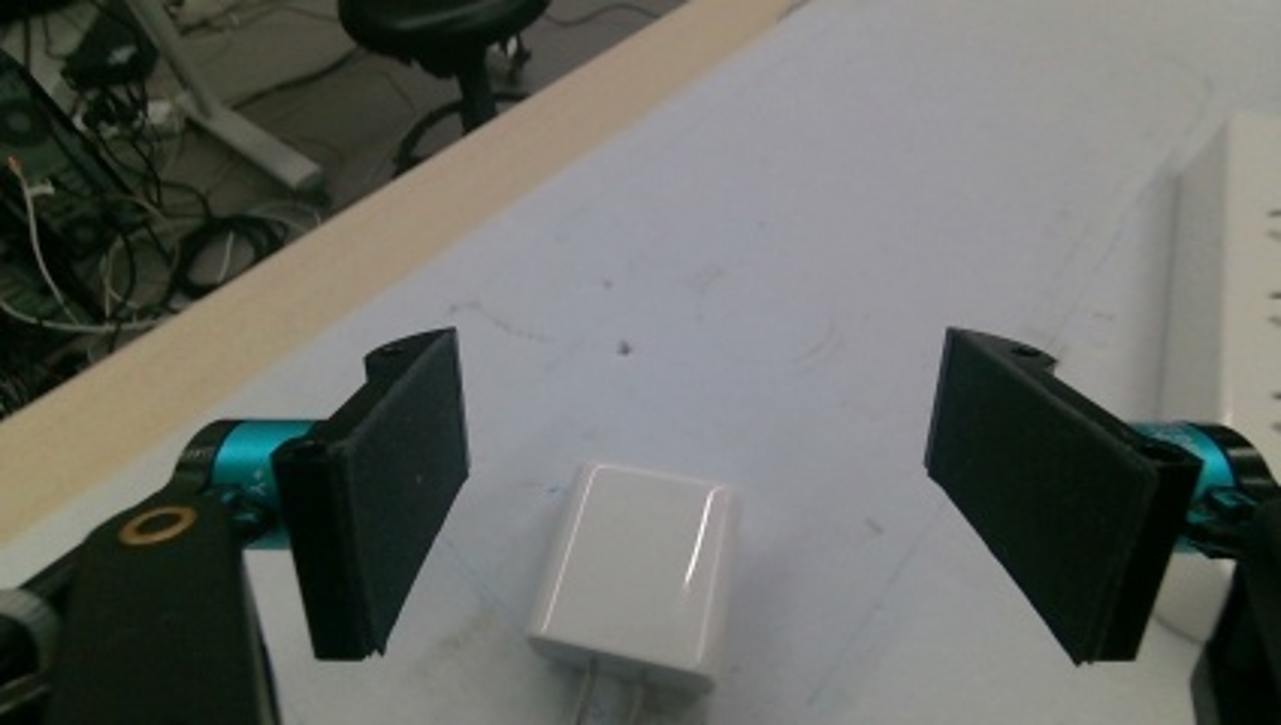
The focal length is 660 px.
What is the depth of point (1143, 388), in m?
0.219
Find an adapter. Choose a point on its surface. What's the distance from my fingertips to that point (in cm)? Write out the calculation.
Where the fingertips would meet: pixel (696, 406), depth ≈ 11.4 cm
Adapter: pixel (635, 593), depth ≈ 15.9 cm
Ahead = object depth - fingertip depth = 15.9 - 11.4 = 4.5 cm
Right of the fingertips ≈ -1.1 cm
Down from the fingertips ≈ 4.9 cm
Straight-line distance = sqrt(ahead^2 + right^2 + down^2) = sqrt(4.5^2 + (-1.1)^2 + 4.9^2) = 6.7 cm
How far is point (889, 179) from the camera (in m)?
0.287
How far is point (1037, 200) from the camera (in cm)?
27.6
